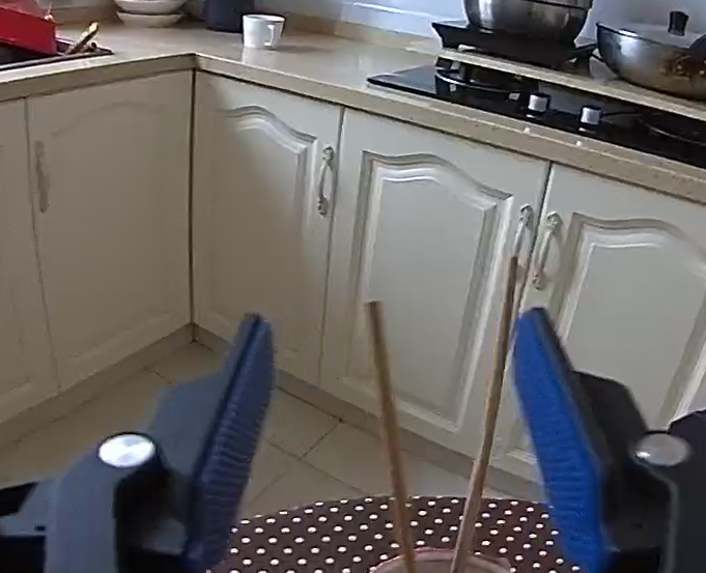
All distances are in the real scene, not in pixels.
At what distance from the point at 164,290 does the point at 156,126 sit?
41.0 cm

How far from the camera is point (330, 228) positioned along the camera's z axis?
127.6 centimetres

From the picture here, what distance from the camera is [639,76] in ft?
3.265

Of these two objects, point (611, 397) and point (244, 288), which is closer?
point (611, 397)

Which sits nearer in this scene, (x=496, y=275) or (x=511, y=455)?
(x=496, y=275)

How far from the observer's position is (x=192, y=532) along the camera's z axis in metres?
0.074

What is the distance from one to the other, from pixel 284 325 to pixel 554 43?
2.783 ft

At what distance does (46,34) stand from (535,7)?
100.3cm

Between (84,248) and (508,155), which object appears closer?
(508,155)

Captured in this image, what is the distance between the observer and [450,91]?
45.81 inches

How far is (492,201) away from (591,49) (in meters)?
0.441

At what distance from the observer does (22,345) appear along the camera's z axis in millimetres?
1181

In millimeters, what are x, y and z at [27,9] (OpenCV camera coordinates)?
(-720, -563, 1159)

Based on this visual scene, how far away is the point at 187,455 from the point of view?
8.5 centimetres

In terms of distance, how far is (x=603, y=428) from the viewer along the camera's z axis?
86mm

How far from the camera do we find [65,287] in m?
1.232

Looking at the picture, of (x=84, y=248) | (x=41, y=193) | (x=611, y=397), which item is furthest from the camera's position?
(x=84, y=248)

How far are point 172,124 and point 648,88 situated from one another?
3.199ft

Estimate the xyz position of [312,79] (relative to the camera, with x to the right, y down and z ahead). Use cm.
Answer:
(-7.9, -38.9, 116.1)

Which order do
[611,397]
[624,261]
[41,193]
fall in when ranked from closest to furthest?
[611,397]
[624,261]
[41,193]

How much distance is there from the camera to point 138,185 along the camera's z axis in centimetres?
130.5

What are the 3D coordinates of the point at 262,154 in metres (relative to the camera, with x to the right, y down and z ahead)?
(-0.189, -0.270, 1.298)

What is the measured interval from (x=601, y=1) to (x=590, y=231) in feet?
2.290
